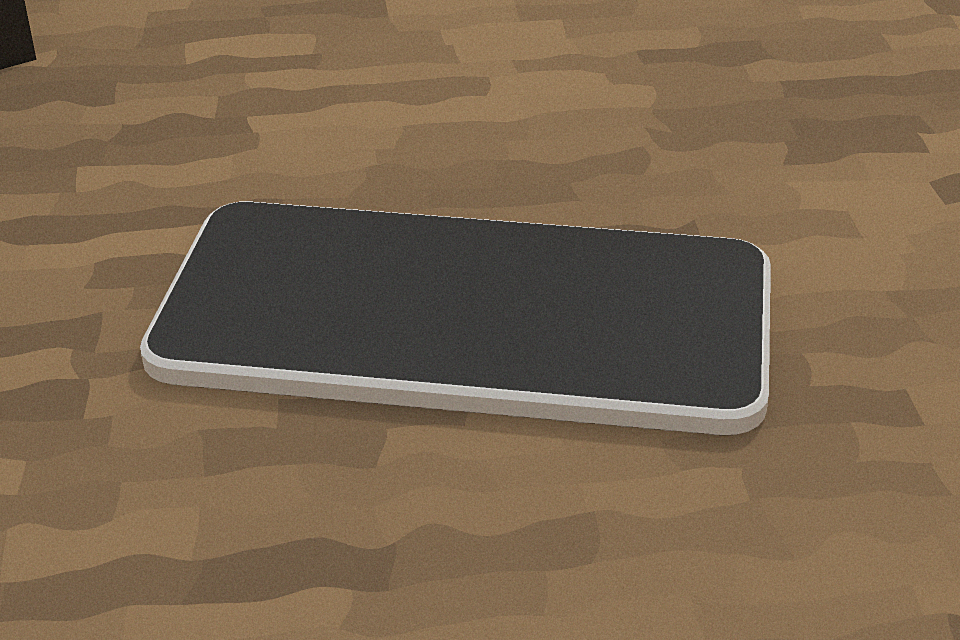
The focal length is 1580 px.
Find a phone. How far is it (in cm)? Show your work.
Location: (471, 317)
Edge pixels: (170, 286), (769, 340)
Size in pixels = √((769 - 170)² + (340 - 286)²) = 601 px
Physical size ≈ 15.9 cm
Depth = focal length × physical size / size in pixels = 1580 × 15.9 / 601 = 41.8 cm
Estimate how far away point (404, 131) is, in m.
0.504
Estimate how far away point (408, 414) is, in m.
0.394
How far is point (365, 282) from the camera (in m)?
0.424
